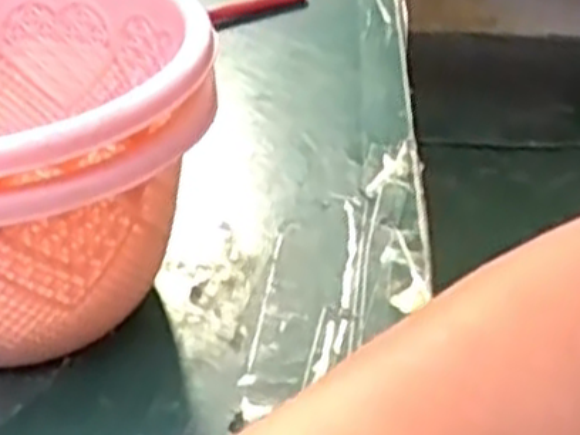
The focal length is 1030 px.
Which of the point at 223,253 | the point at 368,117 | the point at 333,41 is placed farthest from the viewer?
the point at 333,41

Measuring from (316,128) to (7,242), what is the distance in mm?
215

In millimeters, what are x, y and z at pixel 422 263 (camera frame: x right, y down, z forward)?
(50, 17, 399)

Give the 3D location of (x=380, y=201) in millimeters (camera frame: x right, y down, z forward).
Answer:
(37, -7, 431)

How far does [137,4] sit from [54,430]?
0.495ft

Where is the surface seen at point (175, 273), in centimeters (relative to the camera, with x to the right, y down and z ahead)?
(-4.4, 2.2, 39.7)

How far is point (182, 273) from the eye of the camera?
15.57 inches

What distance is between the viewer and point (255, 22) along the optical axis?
578 millimetres

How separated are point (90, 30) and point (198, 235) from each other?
0.091m

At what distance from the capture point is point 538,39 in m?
2.293

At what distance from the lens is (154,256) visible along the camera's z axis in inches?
13.65

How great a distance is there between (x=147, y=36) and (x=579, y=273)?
172 mm

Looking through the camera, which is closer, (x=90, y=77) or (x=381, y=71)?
(x=90, y=77)

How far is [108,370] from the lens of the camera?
0.347 m

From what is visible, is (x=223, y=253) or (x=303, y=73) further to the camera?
(x=303, y=73)

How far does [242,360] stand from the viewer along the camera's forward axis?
35.5cm

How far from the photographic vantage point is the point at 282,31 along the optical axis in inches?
22.48

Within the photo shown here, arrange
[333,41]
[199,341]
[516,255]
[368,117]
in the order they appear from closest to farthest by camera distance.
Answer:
1. [516,255]
2. [199,341]
3. [368,117]
4. [333,41]

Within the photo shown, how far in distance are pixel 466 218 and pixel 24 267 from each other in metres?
1.456

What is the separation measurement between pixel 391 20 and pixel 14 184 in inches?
13.41

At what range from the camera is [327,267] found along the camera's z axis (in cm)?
40.2

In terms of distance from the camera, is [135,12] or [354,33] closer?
[135,12]

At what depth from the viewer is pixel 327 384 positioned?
0.835ft
